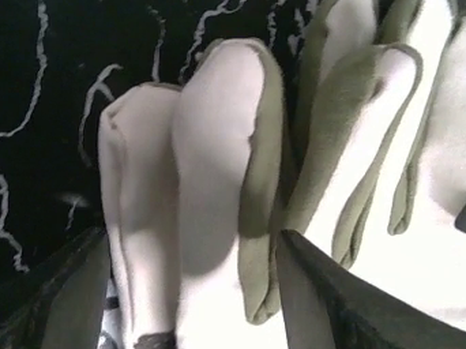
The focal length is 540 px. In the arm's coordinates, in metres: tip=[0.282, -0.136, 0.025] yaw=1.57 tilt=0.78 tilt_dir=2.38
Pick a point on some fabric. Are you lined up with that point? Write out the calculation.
Fabric: pixel (136, 158)
Where the gripper would land if lowered vertically: (191, 240)
Error right in the image ≈ -0.012 m
Error up in the image ≈ 0.024 m
Image right, in the arm's axes = (cos(yaw), sin(yaw)) = (cos(1.57), sin(1.57)) = (0.001, 1.000)
Image up, in the arm's axes = (-sin(yaw), cos(yaw)) = (-1.000, 0.001)
Move = error right * image right + error up * image up = -0.012 * (0.001, 1.000) + 0.024 * (-1.000, 0.001) = (-0.024, -0.012) m
Goal = tip + move = (0.282, -0.136) + (-0.024, -0.012) = (0.258, -0.148) m
Distance to move = sqrt((-0.024)^2 + (-0.012)^2) = 0.027 m
Lined up (within 0.02 m)? 0.027 >= 0.02, so no
